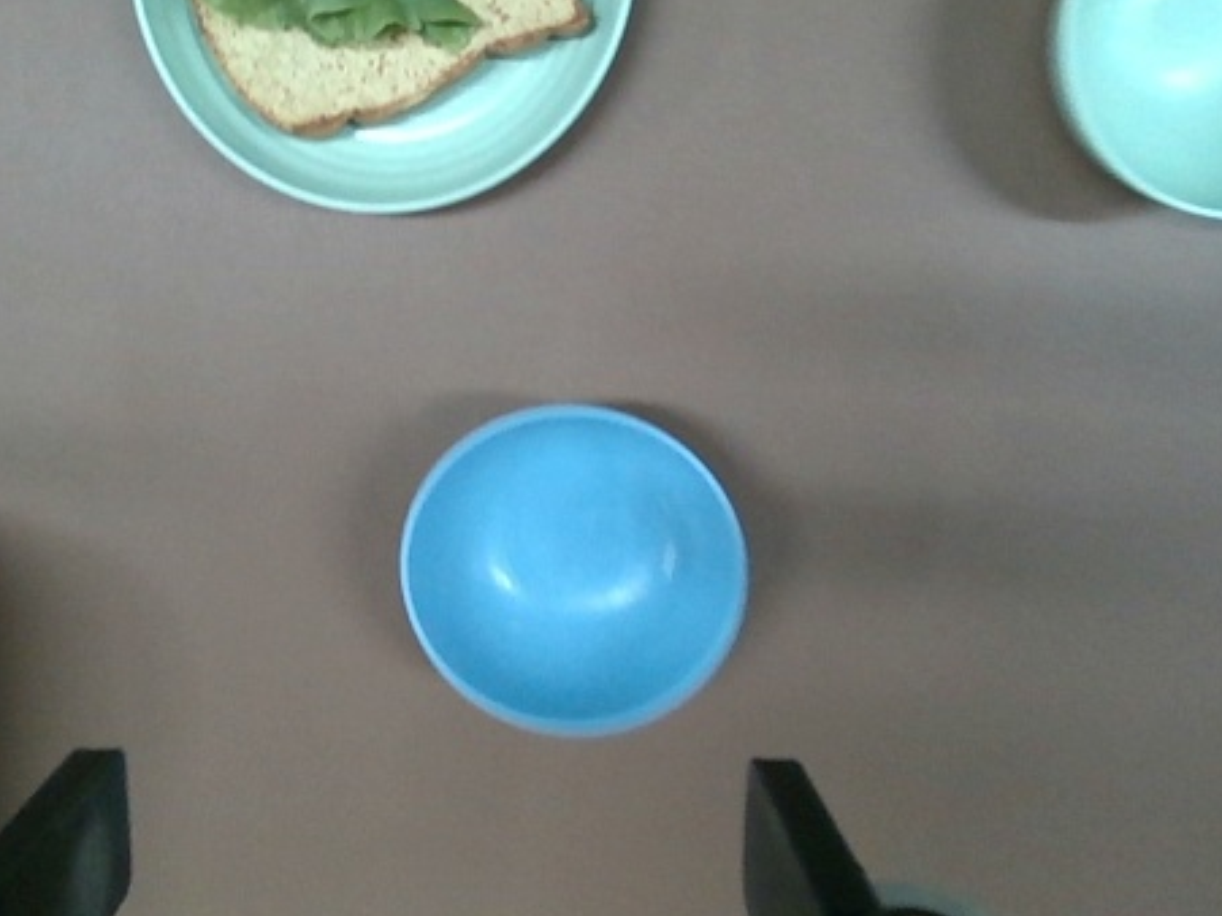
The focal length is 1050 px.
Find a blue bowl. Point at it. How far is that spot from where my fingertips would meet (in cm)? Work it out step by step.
Where the fingertips would meet: pixel (438, 815), depth ≈ 16.4 cm
Blue bowl: pixel (570, 548), depth ≈ 45.9 cm
Forward = object depth - fingertip depth = 45.9 - 16.4 = 29.5 cm
Right of the fingertips ≈ 3.9 cm
Down from the fingertips ≈ -0.5 cm
Distance = √(forward² + right² + down²) = √(29.5² + 3.9² + (-0.5)²) = 29.8 cm
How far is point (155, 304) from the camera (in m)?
0.465
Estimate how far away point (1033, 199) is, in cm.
42.1
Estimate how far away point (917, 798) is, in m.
0.474
